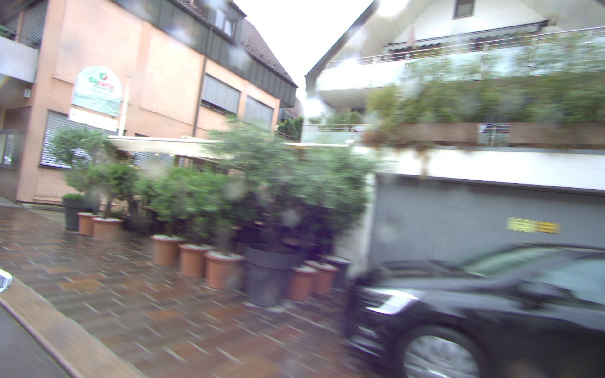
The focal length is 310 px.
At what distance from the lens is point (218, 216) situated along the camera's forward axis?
416 centimetres

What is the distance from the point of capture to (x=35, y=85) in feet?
31.9

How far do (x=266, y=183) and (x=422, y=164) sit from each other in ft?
11.0

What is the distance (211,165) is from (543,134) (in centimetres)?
510

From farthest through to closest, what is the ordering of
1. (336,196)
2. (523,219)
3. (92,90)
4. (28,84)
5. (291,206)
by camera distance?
(28,84) > (92,90) > (523,219) > (291,206) > (336,196)

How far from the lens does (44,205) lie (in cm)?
1005

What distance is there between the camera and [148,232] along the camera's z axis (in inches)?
341

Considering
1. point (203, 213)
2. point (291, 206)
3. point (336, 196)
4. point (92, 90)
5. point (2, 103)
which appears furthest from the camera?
point (2, 103)

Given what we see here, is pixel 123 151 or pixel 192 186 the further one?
pixel 123 151

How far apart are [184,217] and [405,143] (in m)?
4.03

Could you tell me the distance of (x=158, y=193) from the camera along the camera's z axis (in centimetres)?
476

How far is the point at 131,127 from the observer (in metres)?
12.0

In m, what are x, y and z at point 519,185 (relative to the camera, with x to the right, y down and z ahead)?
(3.43, -0.19, 4.95)

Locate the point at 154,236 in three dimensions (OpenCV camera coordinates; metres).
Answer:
(-4.00, 1.00, 8.34)

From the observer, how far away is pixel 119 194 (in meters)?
6.79

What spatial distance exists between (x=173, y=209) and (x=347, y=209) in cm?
285

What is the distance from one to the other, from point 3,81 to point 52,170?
3110 millimetres

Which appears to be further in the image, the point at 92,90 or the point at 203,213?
the point at 92,90

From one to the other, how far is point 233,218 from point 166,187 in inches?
52.0

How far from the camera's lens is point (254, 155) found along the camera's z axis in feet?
12.1

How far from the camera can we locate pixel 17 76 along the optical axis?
9421 millimetres

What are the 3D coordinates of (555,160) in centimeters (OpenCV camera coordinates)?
(376, -53, 465)

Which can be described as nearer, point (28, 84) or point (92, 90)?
point (92, 90)
